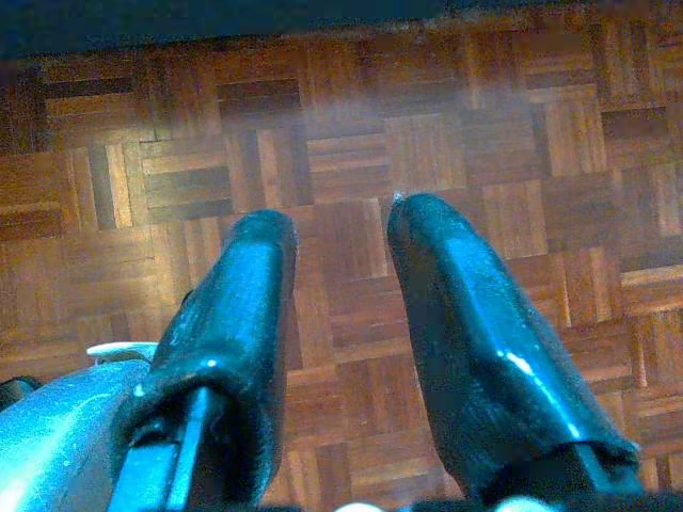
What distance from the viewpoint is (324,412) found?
72.6cm

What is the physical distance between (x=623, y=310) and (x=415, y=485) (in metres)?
0.490

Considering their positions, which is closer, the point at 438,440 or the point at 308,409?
the point at 438,440

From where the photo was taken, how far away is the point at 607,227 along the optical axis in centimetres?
78.1

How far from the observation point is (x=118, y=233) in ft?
2.242

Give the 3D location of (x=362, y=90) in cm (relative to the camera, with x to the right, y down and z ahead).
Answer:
(4.0, -27.3, 73.3)

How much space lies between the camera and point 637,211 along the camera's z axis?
0.787m

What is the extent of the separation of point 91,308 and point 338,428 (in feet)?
1.460

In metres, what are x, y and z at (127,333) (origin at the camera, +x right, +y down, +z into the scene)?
(-0.333, 0.131, 0.677)

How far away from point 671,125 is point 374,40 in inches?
22.69

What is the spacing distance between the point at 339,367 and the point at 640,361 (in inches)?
21.80

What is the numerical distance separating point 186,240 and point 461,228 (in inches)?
26.49

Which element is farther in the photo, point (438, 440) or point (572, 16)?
point (572, 16)

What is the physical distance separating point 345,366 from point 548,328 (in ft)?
2.275

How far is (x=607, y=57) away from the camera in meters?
0.786

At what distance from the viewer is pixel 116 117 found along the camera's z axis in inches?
27.09

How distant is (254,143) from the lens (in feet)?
2.332

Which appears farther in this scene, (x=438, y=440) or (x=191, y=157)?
(x=191, y=157)

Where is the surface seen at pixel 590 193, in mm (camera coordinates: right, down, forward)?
(459, -103, 779)

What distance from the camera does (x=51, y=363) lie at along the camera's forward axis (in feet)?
2.191

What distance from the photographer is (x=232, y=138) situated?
2.320 feet
